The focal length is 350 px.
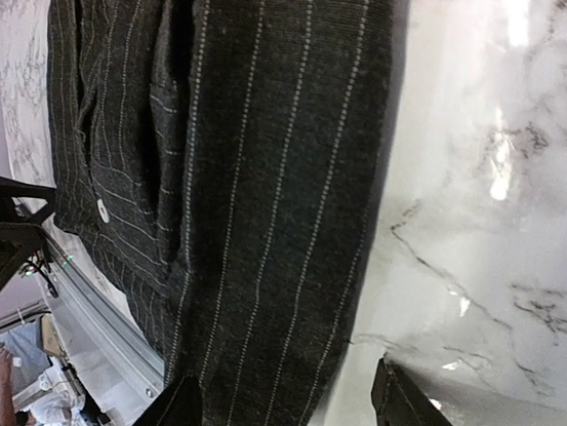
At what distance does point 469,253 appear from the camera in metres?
0.070

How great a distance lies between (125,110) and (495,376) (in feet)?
0.455

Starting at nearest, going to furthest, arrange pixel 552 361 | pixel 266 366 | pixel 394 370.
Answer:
pixel 552 361 → pixel 394 370 → pixel 266 366

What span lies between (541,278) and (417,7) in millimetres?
62

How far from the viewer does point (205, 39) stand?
7.7 centimetres

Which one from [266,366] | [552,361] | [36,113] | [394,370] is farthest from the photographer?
[36,113]

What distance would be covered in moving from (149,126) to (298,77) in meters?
0.061

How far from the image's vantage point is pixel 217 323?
4.51 inches

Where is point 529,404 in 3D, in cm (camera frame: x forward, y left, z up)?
(6.6, -6.3, -4.9)

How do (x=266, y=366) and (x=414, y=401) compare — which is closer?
(x=414, y=401)

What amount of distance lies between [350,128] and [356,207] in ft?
0.061

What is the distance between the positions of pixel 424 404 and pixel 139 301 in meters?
0.152

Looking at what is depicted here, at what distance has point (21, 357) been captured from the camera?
3.401 ft

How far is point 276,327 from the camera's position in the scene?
0.104 meters

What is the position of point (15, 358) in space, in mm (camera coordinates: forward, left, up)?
(1017, 1038, -566)

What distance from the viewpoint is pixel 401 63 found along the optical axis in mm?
68

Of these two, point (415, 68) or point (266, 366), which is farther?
point (266, 366)

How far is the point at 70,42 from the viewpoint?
0.534ft

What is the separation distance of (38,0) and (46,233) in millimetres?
293

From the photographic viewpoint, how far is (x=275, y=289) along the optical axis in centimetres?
9.9

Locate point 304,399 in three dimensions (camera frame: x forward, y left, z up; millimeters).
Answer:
(112, -7, -65)

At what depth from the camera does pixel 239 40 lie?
3.05 inches

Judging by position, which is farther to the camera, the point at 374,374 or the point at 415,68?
the point at 374,374
